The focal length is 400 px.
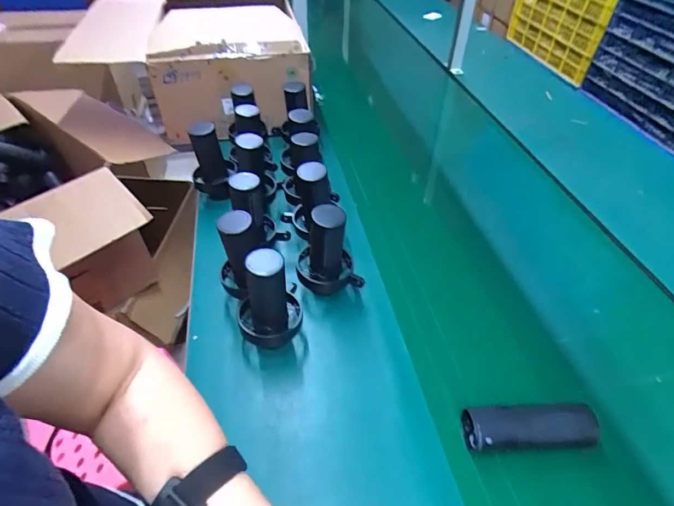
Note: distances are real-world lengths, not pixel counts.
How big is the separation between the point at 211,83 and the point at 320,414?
0.801 m

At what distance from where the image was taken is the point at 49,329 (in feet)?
0.740

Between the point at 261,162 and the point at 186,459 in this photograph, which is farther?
the point at 261,162

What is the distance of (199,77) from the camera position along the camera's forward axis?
37.75 inches

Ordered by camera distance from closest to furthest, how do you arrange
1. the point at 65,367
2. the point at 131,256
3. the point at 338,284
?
the point at 65,367 → the point at 338,284 → the point at 131,256

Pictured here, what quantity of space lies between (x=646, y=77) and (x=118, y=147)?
2.045 meters

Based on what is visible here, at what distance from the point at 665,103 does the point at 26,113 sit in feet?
7.127

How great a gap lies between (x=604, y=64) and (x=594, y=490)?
6.416 ft

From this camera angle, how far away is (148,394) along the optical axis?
0.297m

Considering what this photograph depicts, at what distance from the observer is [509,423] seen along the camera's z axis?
0.536 meters

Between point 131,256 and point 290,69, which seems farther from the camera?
point 131,256

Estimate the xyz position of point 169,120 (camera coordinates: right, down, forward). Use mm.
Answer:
(-433, -341, 1032)

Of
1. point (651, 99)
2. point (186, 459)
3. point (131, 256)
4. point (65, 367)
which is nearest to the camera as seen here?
point (65, 367)

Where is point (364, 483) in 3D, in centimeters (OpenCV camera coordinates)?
(3.4, 29.5, 51.7)

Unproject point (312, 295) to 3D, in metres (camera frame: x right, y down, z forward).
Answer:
(-0.045, 0.075, 0.711)

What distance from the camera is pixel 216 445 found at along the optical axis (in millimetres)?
297

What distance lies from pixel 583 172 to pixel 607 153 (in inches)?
3.86

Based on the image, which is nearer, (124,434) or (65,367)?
(65,367)

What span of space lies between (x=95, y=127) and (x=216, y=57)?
62.5cm

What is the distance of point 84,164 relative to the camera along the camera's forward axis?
1.047 metres

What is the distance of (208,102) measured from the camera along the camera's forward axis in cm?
99.6

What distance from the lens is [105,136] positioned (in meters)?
1.288

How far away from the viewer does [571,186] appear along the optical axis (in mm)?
1548
